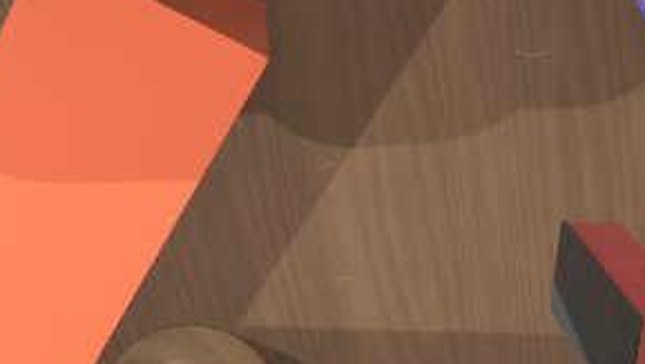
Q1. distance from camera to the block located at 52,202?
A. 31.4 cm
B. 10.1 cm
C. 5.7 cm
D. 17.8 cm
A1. D. 17.8 cm

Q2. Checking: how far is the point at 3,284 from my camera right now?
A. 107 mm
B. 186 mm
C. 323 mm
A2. B. 186 mm

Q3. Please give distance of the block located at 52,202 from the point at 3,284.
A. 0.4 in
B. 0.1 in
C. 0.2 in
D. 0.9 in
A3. D. 0.9 in

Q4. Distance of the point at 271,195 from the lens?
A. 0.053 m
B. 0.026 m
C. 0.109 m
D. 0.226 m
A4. D. 0.226 m

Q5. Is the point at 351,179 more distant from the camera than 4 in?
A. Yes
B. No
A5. A. Yes

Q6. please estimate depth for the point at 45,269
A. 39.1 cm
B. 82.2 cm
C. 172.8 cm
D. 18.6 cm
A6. D. 18.6 cm

